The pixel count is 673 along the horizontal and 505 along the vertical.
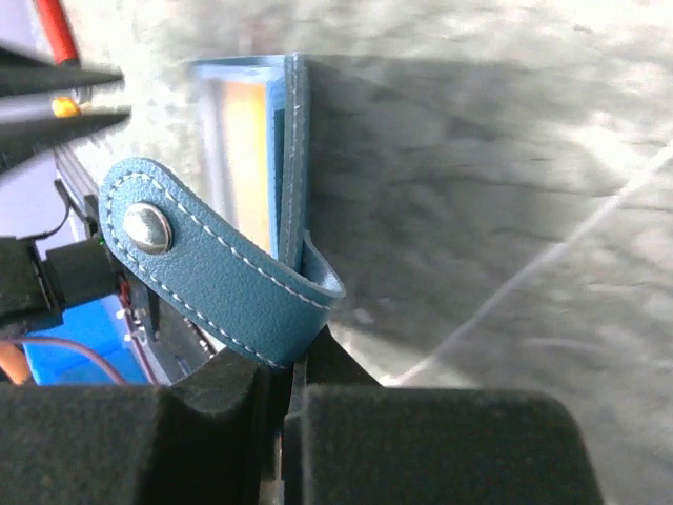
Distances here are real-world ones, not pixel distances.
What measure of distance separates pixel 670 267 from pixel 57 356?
63.8 cm

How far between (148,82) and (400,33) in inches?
8.07

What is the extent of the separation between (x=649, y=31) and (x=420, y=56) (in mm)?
50

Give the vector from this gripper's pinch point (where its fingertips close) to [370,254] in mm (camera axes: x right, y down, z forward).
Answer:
(25, -17, 5)

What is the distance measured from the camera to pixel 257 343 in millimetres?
85

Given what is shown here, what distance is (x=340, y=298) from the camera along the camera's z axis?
0.292 ft

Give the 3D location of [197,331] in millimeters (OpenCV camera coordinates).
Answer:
(-106, 60, 342)

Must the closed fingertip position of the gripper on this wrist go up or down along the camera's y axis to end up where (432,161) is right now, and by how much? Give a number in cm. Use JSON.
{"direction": "up", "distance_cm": 4.2}

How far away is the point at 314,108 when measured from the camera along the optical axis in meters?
0.154

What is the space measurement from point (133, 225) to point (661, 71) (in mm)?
95

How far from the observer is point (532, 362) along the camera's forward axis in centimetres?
11.7

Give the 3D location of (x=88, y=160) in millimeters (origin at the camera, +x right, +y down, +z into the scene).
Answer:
(-269, -100, 477)

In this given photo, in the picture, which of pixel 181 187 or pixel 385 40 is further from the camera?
pixel 385 40

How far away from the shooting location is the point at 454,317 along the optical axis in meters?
0.133

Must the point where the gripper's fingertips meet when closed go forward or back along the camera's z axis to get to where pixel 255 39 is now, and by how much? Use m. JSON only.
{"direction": "forward", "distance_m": 0.021}

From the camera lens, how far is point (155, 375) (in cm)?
51.3

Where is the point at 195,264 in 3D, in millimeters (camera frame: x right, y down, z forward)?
(-26, 2, 81)

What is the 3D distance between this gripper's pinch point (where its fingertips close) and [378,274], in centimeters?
3.0

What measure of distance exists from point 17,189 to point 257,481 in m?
0.743

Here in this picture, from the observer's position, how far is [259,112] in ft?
0.559

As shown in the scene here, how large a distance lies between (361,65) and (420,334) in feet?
0.274

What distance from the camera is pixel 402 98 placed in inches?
4.90

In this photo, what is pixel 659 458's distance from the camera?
0.327 feet

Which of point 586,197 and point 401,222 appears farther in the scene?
point 401,222

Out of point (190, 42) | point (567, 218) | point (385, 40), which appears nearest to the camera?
point (567, 218)

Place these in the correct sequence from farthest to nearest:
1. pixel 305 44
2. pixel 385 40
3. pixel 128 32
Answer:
pixel 128 32, pixel 305 44, pixel 385 40

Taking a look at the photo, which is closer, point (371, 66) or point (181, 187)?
point (181, 187)
